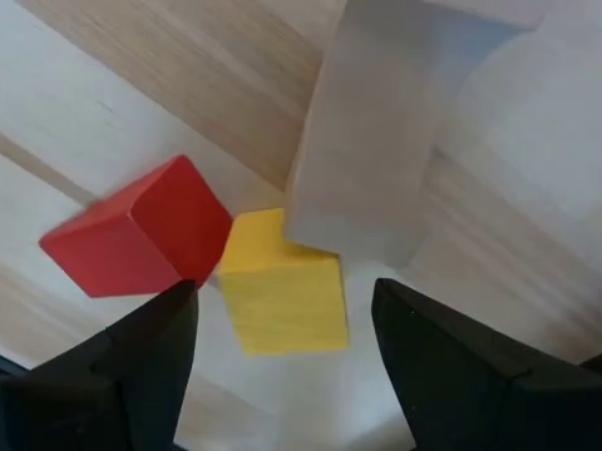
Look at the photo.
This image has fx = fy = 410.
Question: If the yellow cube at (281, 297) tows the pale wooden block at (376, 138) behind it, which way is the pair heading in the image, right or left?
Answer: left

Question: With pixel rows counted downward from the top edge, which has the larger row number, the red cube at (138, 228) or the pale wooden block at (376, 138)?
Answer: the red cube

Question: Treated as a south-up map, would the pale wooden block at (376, 138) lie to the south of the yellow cube at (281, 297)?
Answer: yes

Question: In the image, which direction should the pale wooden block at (376, 138) be nudged to increase its distance from the red cube at (138, 228), left or right?
Answer: right

Question: Setting something down next to the yellow cube at (281, 297) but not between the yellow cube at (281, 297) and the red cube at (138, 228), which side of the yellow cube at (281, 297) should it go, right or left?
Answer: right

